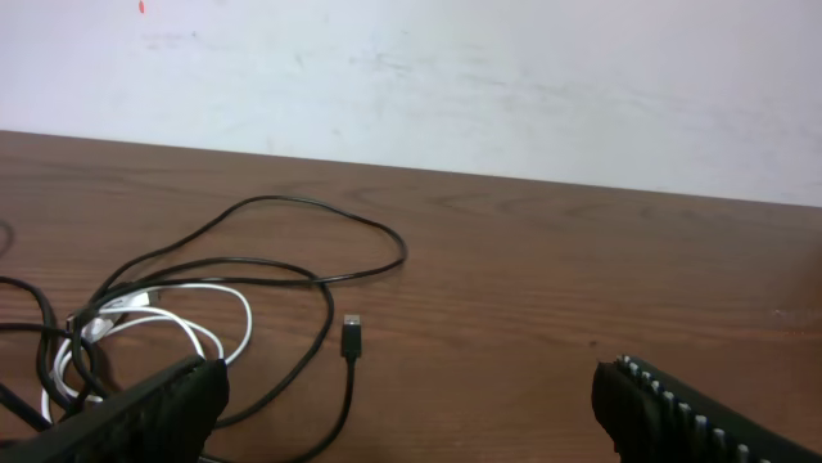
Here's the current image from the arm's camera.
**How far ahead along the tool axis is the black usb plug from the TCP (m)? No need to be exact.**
0.19 m

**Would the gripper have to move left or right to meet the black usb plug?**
Left

